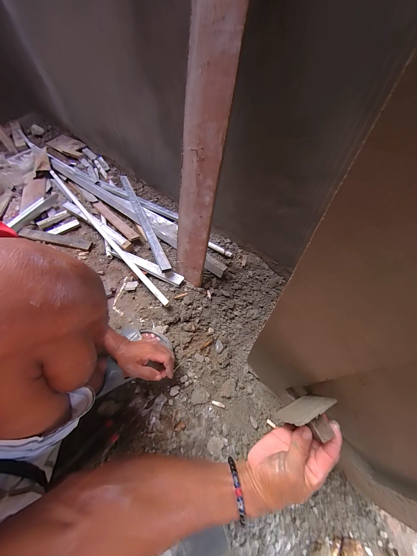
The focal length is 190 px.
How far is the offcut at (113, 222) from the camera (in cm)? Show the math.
Endpoints: (94, 203), (137, 241)
Physical span ~ 22.7 cm
Apparent span = sqrt((137 - 94)**2 + (241 - 203)**2) = 57 px
Depth = focal length * physical span / apparent span = 190 * 22.7 / 57 = 75.7 cm
